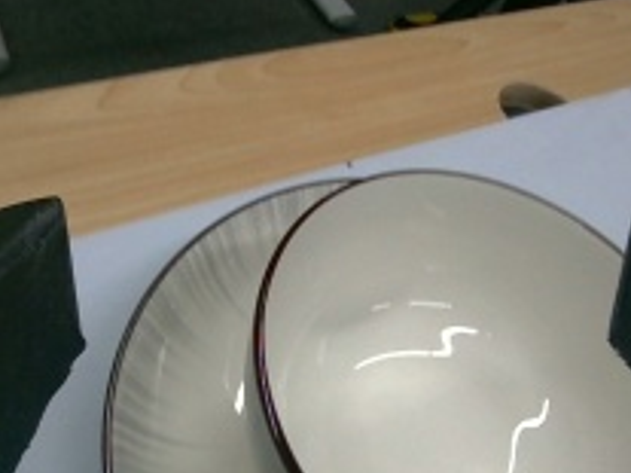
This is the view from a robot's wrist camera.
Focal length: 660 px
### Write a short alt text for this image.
Two pale, dark-rimmed dishes overlap on a white surface, between dark gripper fingers.

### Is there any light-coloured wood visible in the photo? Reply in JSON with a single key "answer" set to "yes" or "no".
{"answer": "yes"}

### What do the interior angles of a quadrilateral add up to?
The interior angles of a quadrilateral add up to 360 degrees.

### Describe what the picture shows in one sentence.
A close view from above shows two shiny, off-white round dishes with dark rims, one overlapping the other, on a white surface with light wood beyond it and dark gripper fingers at the left and right edges.

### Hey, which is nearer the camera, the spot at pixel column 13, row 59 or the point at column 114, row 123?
the point at column 114, row 123

